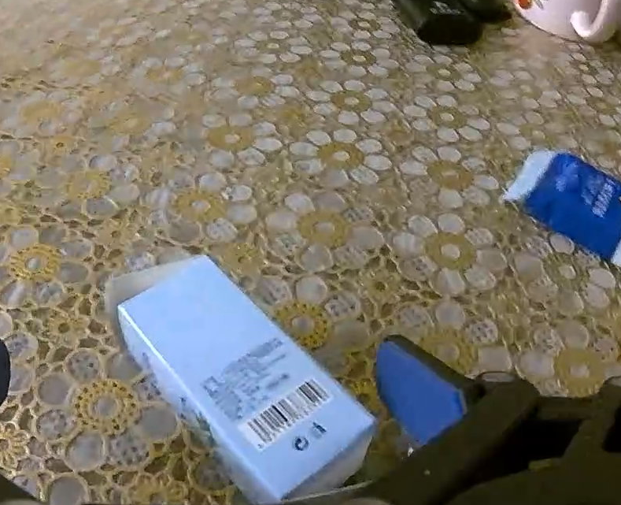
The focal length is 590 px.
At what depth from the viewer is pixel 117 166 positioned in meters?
0.238

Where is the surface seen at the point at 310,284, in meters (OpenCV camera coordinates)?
(0.000, 0.011, 0.204)

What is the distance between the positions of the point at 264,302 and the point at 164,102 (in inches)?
5.13

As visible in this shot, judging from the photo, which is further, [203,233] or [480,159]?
[480,159]

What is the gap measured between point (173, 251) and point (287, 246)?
0.041 metres

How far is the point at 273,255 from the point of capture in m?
0.212

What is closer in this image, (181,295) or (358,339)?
(181,295)

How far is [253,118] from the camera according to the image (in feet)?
0.886

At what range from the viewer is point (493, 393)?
0.313 feet

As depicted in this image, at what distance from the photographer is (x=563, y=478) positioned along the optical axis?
0.068m

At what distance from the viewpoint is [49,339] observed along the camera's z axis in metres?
0.177

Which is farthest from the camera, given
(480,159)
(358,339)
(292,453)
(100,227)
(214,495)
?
(480,159)

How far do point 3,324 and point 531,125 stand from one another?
259mm

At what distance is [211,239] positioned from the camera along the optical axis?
0.214m

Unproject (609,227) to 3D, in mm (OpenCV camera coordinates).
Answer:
(121, -7, 215)

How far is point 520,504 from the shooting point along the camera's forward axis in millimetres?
64

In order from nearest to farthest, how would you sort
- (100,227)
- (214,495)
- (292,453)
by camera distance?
(292,453) < (214,495) < (100,227)

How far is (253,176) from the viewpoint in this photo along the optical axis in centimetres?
24.2

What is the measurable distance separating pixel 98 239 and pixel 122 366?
5.8 centimetres

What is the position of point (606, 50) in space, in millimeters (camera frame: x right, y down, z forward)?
(215, -132, 361)

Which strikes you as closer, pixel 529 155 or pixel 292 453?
pixel 292 453

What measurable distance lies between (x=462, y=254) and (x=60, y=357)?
0.483ft
